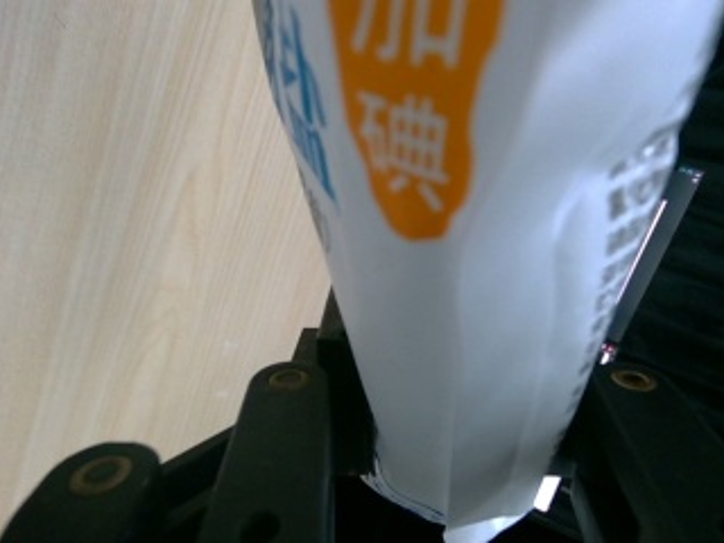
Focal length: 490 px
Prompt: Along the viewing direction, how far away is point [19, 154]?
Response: 6.4 inches.

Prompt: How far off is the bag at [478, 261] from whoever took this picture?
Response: 2.0 inches.

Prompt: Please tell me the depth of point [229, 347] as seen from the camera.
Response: 13.5 inches.

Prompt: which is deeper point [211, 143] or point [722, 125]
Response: Point [722, 125].

